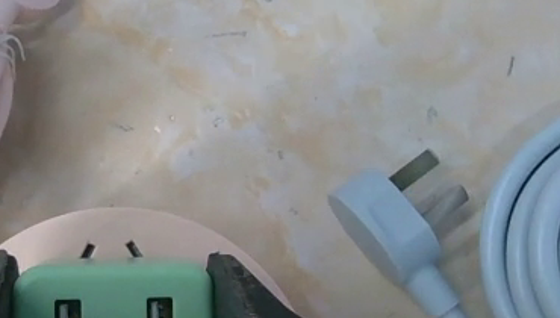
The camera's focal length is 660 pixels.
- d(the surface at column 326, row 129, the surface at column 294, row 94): 0.019 m
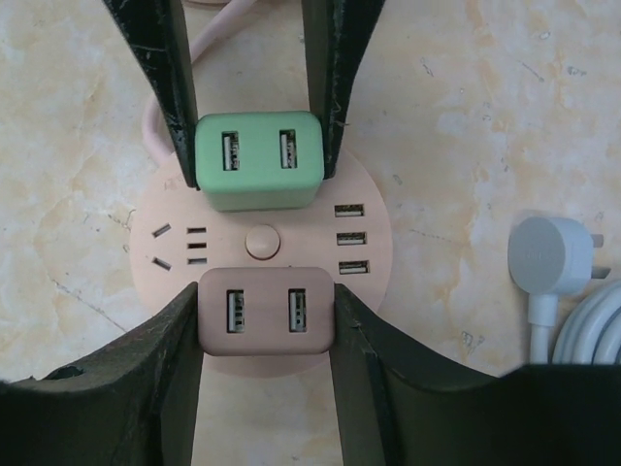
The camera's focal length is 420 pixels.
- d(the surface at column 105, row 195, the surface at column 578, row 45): 0.261 m
